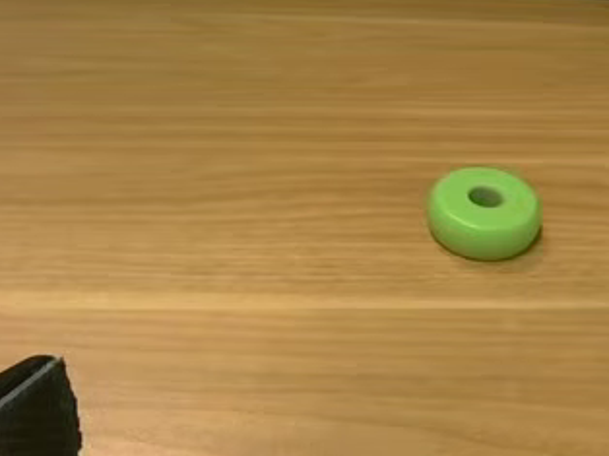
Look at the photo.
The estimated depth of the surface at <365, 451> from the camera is 26.6 centimeters.
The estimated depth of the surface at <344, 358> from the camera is 29.8 centimeters.
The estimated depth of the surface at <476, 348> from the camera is 29.9 centimeters.
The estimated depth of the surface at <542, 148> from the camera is 40.9 centimeters.
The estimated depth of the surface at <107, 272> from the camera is 33.7 centimeters.
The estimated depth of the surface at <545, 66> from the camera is 48.6 centimeters.
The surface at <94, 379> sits 29.3 centimeters from the camera.
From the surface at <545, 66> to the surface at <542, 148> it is 10.4 centimeters.
